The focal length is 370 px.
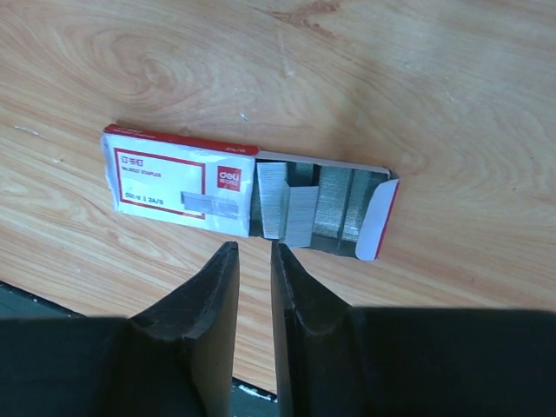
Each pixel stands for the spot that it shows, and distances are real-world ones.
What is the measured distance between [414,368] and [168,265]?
0.180 metres

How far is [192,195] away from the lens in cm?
15.9

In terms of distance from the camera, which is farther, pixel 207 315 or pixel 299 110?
pixel 299 110

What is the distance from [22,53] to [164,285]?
0.131 m

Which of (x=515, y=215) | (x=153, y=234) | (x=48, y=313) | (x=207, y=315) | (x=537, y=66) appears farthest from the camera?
(x=48, y=313)

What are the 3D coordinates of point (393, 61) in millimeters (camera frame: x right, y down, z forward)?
(40, -51, 131)

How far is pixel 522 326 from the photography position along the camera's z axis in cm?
3.4

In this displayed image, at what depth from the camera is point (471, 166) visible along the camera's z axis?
5.62 inches

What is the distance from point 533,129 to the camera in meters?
0.133

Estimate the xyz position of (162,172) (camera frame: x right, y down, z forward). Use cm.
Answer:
(-5.0, -1.5, 15.7)

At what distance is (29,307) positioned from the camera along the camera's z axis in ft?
0.778

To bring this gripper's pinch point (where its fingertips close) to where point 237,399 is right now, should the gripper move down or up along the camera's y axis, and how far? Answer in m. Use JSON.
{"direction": "down", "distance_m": 0.105}

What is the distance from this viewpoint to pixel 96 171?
177mm

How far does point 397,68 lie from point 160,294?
165 mm

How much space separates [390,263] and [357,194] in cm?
4.2

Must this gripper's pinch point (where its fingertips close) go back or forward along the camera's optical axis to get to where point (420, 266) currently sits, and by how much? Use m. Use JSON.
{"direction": "forward", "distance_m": 0.019}

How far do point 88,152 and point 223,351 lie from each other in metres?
0.126

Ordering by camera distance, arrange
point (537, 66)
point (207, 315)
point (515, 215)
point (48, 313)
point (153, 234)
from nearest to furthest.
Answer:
point (207, 315)
point (537, 66)
point (515, 215)
point (153, 234)
point (48, 313)

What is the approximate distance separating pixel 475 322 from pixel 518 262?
14.8 cm

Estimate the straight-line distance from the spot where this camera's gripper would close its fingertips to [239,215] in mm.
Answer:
18

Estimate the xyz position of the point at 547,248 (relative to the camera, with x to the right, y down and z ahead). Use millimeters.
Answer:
(106, 16, 153)

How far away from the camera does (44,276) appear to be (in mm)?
222

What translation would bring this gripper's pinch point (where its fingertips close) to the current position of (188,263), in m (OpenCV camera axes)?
(-0.031, 0.012, 0.045)

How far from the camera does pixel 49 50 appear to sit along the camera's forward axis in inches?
5.98

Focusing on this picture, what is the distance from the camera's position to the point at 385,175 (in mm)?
143

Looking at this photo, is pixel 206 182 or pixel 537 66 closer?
pixel 537 66
